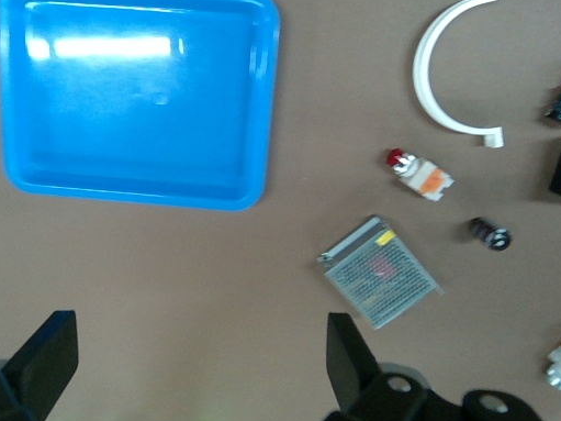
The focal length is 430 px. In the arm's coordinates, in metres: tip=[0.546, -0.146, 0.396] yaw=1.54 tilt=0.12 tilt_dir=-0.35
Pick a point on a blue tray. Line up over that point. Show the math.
Blue tray: pixel (138, 82)
Spot straight below the gripper: (231, 161)
Offset right in the image: about -0.115 m
Offset up in the image: about 0.103 m
Image right, in the arm's axes = (cos(yaw), sin(yaw)) = (cos(1.54), sin(1.54)) = (0.031, 1.000)
Image up, in the arm's axes = (-sin(yaw), cos(yaw)) = (-1.000, 0.031)
Move = offset right * image right + offset up * image up = -0.115 * (0.031, 1.000) + 0.103 * (-1.000, 0.031) = (-0.107, -0.112) m
New position = tip + move = (0.546, -0.146) + (-0.107, -0.112) = (0.439, -0.258) m
Distance to move = sqrt((-0.107)^2 + (-0.112)^2) = 0.155 m
Lined up before moving (within 0.02 m)? 0.155 >= 0.02, so no
